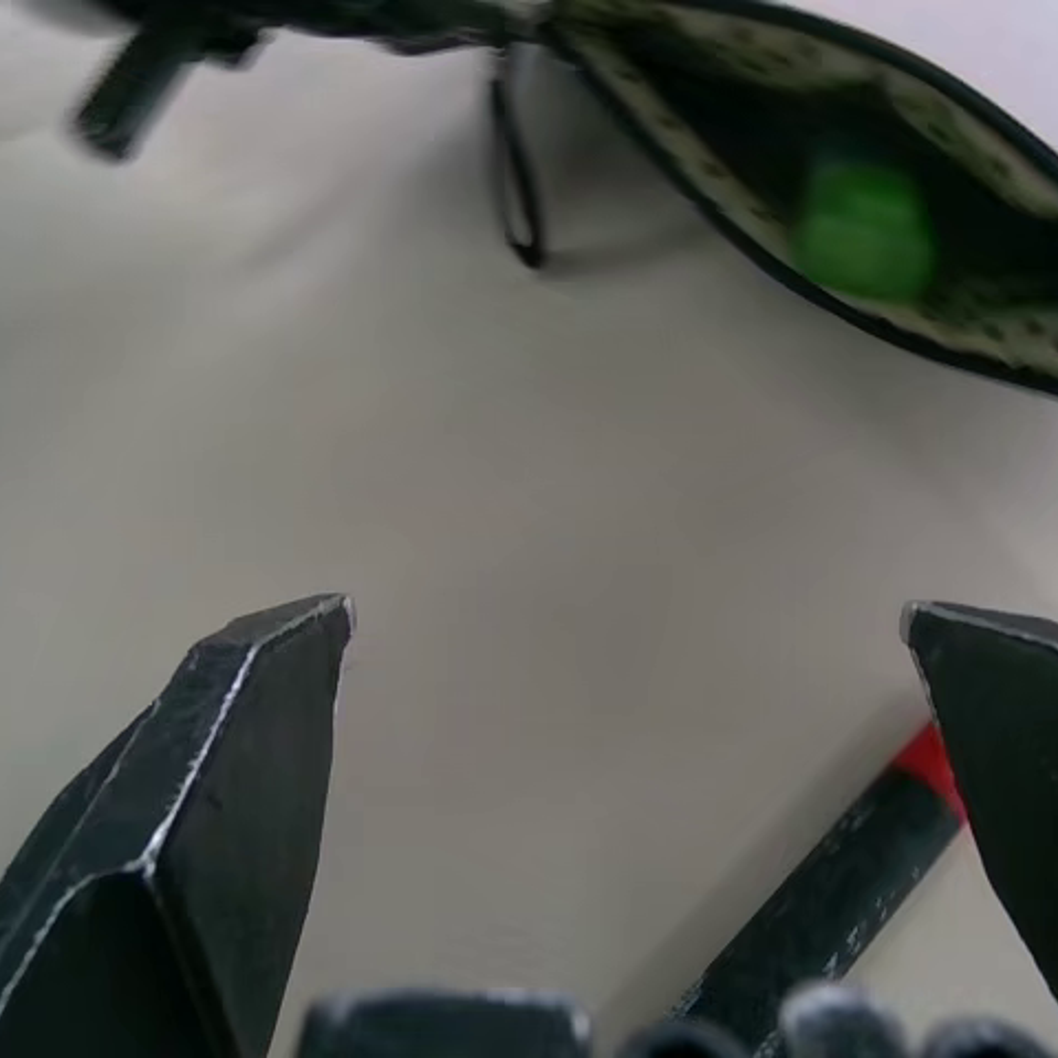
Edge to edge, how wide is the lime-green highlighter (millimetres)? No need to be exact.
31 mm
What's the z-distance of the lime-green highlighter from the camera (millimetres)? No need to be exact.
200 mm
